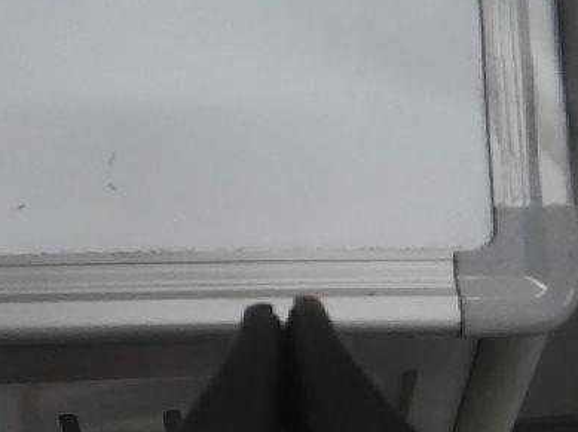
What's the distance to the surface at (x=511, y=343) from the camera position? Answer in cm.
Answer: 22.9
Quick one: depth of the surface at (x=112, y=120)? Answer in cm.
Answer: 18.7
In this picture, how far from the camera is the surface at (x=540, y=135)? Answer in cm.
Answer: 18.8
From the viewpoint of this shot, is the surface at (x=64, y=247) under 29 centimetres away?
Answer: Yes.
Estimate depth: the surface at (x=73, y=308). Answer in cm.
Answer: 17.8
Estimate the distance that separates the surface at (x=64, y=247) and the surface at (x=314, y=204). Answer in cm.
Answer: 6.3
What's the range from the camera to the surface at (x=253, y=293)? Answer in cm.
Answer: 18.0
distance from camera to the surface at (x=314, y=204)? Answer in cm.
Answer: 18.6
